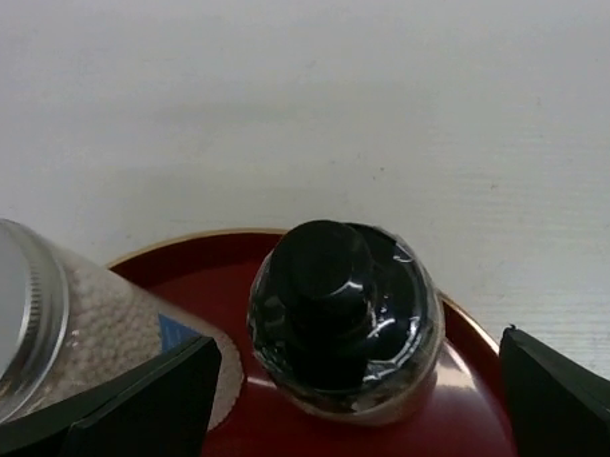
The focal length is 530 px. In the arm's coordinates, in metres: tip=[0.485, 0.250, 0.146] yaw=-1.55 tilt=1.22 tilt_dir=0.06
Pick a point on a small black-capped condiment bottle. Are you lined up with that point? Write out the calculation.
Small black-capped condiment bottle: at (344, 306)
Spot straight below the gripper: (357, 345)
Gap right in the image ≈ 0.000 m
Gap up in the image ≈ 0.005 m
Image right, in the arm's axes = (cos(yaw), sin(yaw)) = (cos(-1.55), sin(-1.55)) = (0.021, -1.000)
Image up, in the arm's axes = (-sin(yaw), cos(yaw)) = (1.000, 0.021)
Move = gap right × image right + gap up × image up = 0.000 × (0.021, -1.000) + 0.005 × (1.000, 0.021) = (0.005, 0.000) m
Target = tip + move = (0.485, 0.250) + (0.005, 0.000) = (0.490, 0.250) m
Length of the move = √(0.005² + 0.000²) = 0.005 m
Lined up (within 0.02 m)? 0.005 < 0.02, so yes
